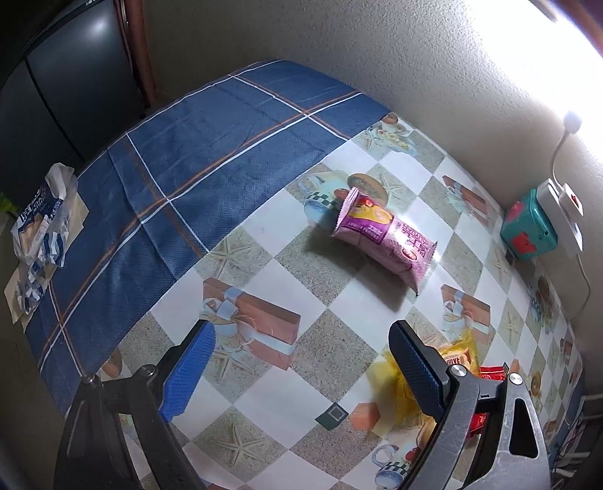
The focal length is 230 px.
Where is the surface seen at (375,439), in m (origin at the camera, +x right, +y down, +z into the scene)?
(0.071, 0.170, 0.160)

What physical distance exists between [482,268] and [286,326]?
25.8 cm

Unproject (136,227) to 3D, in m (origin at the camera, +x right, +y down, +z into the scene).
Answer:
(-0.178, -0.034, 0.204)

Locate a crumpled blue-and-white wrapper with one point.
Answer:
(42, 234)

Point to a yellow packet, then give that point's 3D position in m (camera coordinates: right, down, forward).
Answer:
(466, 352), at (0.151, 0.086, 0.159)

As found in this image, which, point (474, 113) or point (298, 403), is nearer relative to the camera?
point (298, 403)

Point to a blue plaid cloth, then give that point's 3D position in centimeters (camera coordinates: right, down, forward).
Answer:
[189, 151], at (-14.1, -13.6, 24.6)

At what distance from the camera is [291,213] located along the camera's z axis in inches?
8.97

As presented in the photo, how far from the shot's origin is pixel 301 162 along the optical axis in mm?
252

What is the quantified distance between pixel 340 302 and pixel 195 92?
0.409 metres

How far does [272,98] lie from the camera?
29.7cm

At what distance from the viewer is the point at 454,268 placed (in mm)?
228

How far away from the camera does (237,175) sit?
238 mm

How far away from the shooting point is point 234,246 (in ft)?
0.689

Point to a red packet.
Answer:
(494,373)

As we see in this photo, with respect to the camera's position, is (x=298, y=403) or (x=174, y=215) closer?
(x=298, y=403)

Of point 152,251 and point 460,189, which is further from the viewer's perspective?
point 460,189

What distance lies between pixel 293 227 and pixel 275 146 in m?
0.114

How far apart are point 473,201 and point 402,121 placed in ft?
0.548

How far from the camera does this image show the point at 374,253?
0.654ft

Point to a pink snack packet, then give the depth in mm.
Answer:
(384, 234), 190 mm

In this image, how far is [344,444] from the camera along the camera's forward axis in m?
0.158
